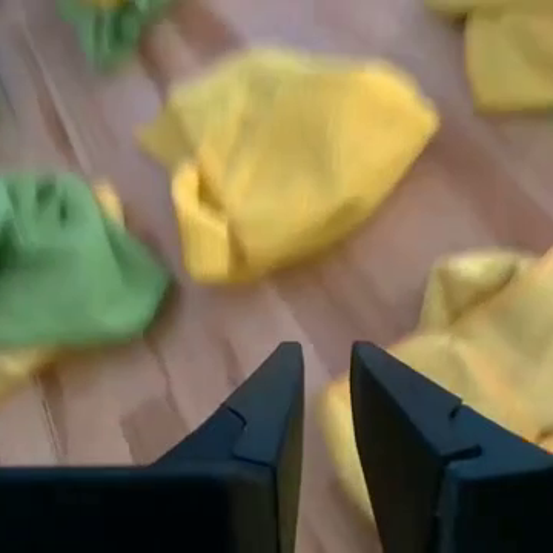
If the image were mistakenly rotated 180 degrees, which side of centre would the green towel seen at (36,275) land on, right or left?
=> right
Which half of the frame is the better place to drop a tool that must not touch the part of the green towel seen at (36,275), right or left?
=> right
